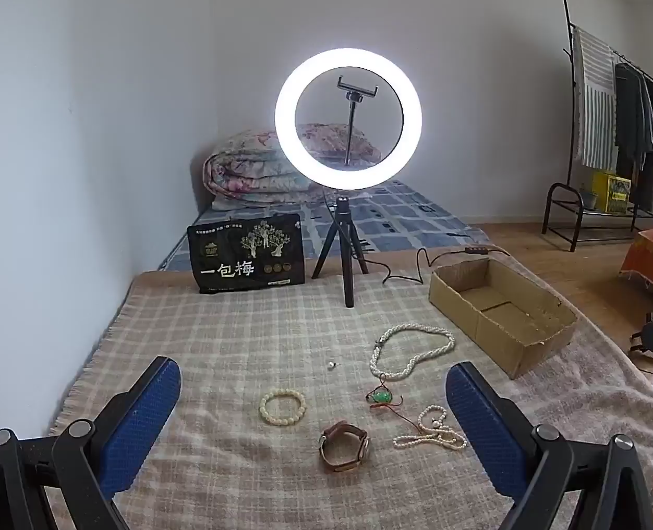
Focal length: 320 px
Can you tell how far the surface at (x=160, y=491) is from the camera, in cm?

25.0

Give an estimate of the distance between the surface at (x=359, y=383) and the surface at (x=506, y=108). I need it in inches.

81.0

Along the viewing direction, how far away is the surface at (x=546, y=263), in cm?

144.1

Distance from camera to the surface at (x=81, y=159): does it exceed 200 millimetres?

Yes

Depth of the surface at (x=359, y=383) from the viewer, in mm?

417

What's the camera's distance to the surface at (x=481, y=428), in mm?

81

